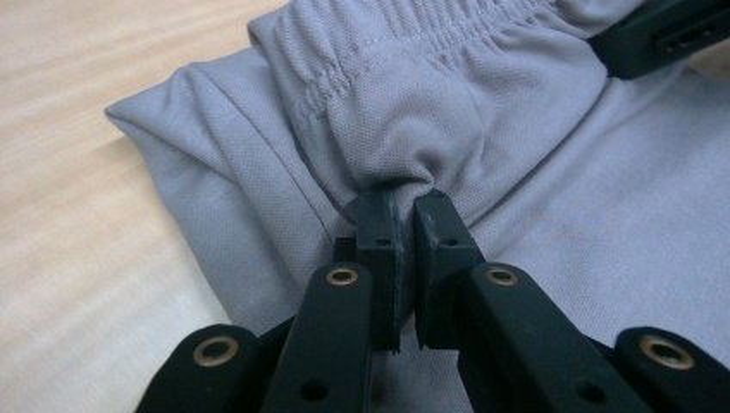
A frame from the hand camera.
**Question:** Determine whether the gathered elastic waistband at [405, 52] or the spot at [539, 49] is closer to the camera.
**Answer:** The gathered elastic waistband at [405, 52].

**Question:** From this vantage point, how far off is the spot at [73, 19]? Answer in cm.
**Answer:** 15.8 cm.

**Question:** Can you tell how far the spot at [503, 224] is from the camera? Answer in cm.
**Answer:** 10.1 cm.

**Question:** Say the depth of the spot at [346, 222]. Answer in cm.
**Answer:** 9.3 cm.

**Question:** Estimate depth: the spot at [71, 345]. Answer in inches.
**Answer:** 3.9 in.

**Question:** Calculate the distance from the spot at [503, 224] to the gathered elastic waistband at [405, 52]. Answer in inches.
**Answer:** 2.1 in.

